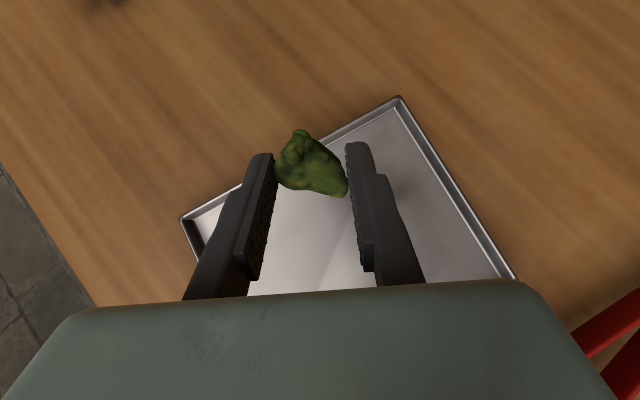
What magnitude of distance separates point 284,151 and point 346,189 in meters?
0.035

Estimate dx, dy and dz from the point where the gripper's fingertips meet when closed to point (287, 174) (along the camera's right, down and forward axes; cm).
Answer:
(-1.0, 1.7, -2.1)

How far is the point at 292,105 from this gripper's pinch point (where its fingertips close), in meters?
0.096

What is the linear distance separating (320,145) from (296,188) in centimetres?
2.4

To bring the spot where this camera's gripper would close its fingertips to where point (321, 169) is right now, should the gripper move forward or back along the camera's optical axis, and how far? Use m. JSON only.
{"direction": "back", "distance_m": 0.022}

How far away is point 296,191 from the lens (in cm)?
19.7

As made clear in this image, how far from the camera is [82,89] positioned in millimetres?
232

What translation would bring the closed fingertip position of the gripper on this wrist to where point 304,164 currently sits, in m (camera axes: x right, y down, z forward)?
(-0.002, 0.013, -0.023)

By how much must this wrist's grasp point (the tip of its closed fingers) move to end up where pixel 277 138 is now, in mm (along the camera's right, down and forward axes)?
(-32, -24, 76)

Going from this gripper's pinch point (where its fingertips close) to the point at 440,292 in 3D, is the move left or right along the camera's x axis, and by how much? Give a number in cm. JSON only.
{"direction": "right", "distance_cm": 2.4}

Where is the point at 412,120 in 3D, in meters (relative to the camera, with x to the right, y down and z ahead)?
(0.070, -0.060, 0.182)

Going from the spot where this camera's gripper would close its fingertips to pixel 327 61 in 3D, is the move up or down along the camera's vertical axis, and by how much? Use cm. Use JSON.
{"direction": "up", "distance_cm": 9.1}

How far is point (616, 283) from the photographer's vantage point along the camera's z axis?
172 mm

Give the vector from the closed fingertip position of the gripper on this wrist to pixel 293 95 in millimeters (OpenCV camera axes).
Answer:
(-18, -62, 78)

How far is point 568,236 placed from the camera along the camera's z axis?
0.178 meters

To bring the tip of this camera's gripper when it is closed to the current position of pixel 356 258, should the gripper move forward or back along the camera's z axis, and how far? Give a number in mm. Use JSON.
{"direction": "forward", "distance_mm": 55}

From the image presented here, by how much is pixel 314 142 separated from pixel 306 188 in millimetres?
22

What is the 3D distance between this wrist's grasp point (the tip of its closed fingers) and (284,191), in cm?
7.4

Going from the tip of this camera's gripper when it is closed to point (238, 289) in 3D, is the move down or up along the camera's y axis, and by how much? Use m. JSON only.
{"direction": "down", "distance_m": 0.056}

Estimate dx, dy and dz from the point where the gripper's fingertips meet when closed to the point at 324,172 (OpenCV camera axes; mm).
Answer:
(7, 16, -22)
